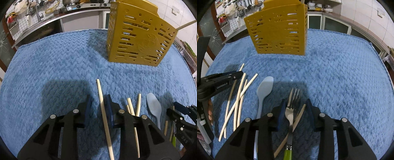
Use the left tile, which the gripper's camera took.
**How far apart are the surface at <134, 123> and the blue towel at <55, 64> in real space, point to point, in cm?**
19.2

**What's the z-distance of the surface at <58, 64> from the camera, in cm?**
16.1

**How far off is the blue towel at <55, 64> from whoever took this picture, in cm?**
16.2

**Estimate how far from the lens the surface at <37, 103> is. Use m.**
0.111

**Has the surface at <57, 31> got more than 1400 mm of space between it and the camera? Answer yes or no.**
No

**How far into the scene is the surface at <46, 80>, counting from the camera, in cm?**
13.9

